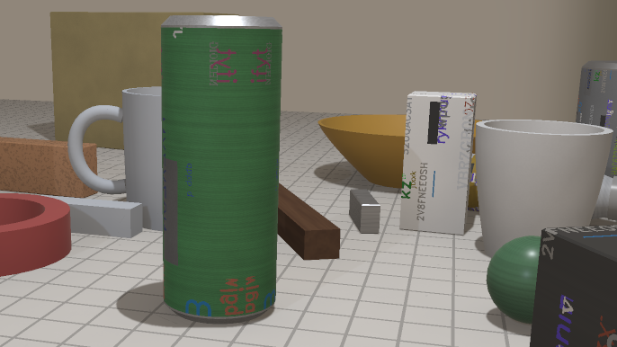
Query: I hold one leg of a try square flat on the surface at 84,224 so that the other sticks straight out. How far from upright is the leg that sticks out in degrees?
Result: 90
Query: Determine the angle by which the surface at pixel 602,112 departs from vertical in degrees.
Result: 0
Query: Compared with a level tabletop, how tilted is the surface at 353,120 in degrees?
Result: 56
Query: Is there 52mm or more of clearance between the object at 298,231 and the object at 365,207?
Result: no
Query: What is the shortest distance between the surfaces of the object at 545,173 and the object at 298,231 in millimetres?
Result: 85
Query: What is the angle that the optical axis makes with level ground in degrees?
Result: 10
